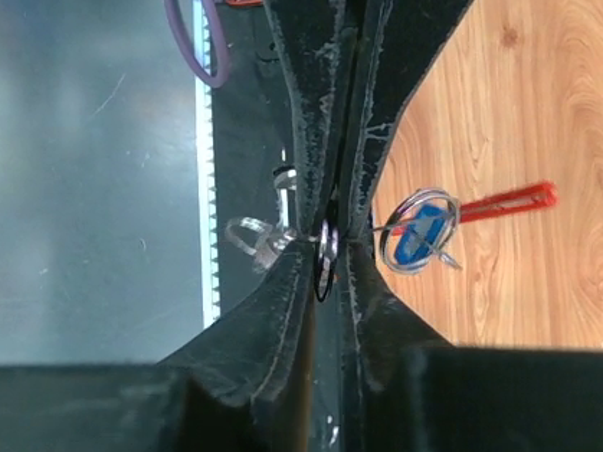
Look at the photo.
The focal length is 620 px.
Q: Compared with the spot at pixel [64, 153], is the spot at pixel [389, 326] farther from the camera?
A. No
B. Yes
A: A
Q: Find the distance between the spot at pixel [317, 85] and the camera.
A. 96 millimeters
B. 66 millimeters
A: A
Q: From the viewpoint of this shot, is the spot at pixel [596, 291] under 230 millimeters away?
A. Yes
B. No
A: B
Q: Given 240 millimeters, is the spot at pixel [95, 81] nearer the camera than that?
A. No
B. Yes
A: A
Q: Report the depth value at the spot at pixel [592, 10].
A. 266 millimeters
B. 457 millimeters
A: B
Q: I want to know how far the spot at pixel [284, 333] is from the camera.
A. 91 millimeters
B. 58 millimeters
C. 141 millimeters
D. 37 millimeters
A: A
